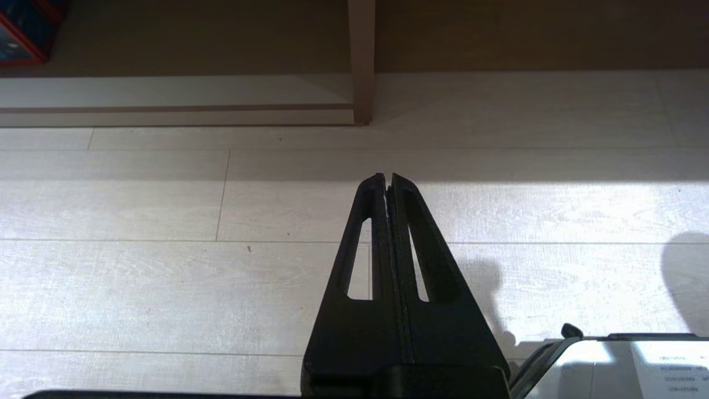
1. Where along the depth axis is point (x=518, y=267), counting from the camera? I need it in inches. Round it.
Roughly 26 inches
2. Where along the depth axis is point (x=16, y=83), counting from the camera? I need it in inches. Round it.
Roughly 30 inches
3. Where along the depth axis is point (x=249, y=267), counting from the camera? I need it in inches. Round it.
Roughly 27 inches
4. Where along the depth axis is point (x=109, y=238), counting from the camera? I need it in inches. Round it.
Roughly 28 inches
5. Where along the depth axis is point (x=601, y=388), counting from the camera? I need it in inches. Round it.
Roughly 15 inches
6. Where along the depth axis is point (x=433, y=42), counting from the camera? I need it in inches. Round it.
Roughly 34 inches
